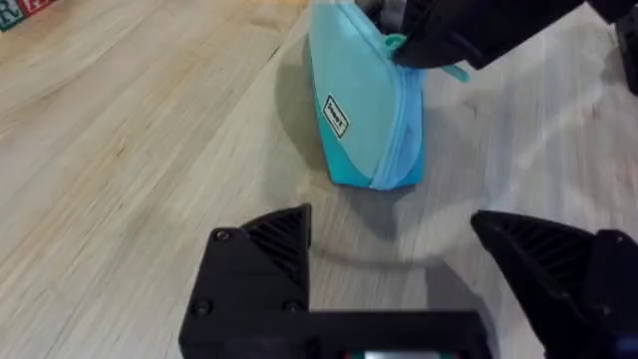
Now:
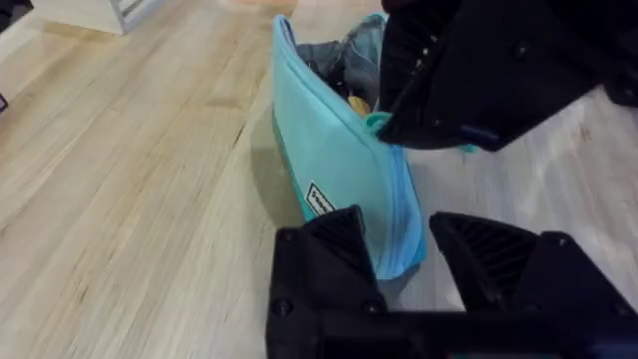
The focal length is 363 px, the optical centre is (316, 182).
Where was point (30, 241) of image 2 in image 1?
[81, 101]
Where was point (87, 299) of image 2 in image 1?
[124, 155]
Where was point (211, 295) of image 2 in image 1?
[229, 173]
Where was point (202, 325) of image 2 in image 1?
[218, 193]
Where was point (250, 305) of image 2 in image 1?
[261, 187]
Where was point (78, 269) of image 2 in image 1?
[119, 131]
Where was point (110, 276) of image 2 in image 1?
[145, 141]
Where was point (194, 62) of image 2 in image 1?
out of view
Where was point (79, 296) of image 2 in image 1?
[117, 151]
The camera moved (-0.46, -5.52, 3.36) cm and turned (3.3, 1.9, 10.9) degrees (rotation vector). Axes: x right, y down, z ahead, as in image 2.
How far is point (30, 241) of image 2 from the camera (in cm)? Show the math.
Match in image 1: (81, 101)
Lens distortion: small
Corrected for the turn = (81, 101) rotated by (-3.3, -1.9, -10.9) degrees = (56, 168)
Parallax in y = 168 - 241 = -73 px
Pixels from centre = 168 - 182 = -14 px
Depth = (focal length × move down - pixels from centre × move ahead) / parallax = (363 × (-5.52) - (-14) × 3.36) / (-73) = (-2003.76 - (-47.04)) / (-73) = -1956.72 / (-73) = 26.8 cm
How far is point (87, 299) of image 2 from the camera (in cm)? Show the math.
Match in image 1: (124, 155)
Lens distortion: small
Corrected for the turn = (124, 155) rotated by (-3.3, -1.9, -10.9) degrees = (109, 214)
Parallax in y = 214 - 299 = -85 px
Pixels from centre = 214 - 182 = 32 px
Depth = (focal length × move down - pixels from centre × move ahead) / parallax = (363 × (-5.52) - 32 × 3.36) / (-85) = (-2003.76 - 107.52) / (-85) = -2111.28 / (-85) = 24.8 cm
